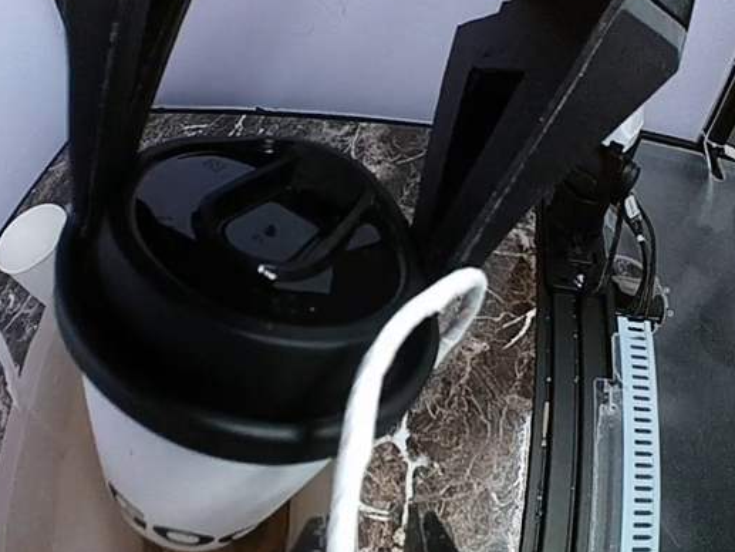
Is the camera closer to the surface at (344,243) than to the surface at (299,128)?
yes
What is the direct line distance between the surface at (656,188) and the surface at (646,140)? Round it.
11 cm
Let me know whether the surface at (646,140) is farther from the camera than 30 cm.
yes
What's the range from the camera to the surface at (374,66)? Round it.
65 cm
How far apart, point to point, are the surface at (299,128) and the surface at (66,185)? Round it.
35 cm
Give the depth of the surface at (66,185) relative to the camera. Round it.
61 cm
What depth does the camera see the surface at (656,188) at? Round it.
56 cm
